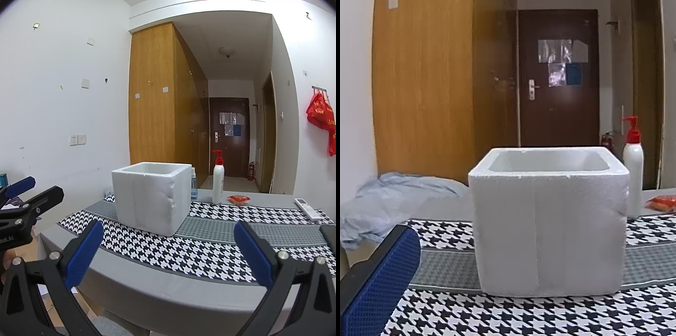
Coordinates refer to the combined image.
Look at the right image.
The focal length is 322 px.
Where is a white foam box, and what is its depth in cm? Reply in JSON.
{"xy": [550, 219], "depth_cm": 35.0}
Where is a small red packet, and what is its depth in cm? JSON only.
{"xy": [667, 201], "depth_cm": 63.7}
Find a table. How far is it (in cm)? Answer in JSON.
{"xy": [560, 328], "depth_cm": 30.7}
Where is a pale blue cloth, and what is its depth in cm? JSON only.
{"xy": [388, 200], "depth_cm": 134.4}
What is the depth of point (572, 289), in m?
0.365
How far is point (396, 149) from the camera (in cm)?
163.3
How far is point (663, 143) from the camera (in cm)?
237.2
